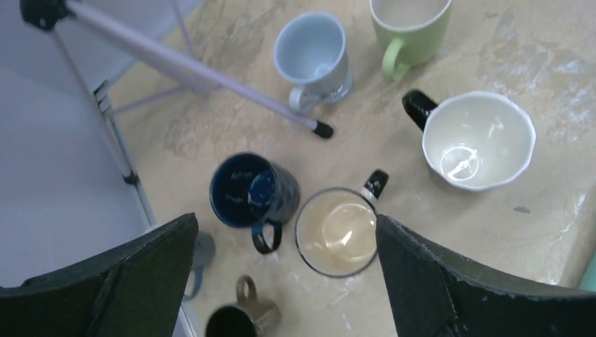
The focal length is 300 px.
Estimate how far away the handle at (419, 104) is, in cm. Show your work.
Real size ≈ 2.6 cm
Edge pixels: (410, 116), (427, 96)
Size in the image = √((427 - 410)² + (116 - 96)²) = 26 px
Distance = focal length · real size / size in the image = 300 · 2.6 / 26 = 30.0 cm
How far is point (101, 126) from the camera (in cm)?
53.8
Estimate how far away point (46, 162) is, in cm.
45.5
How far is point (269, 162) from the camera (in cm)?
34.0
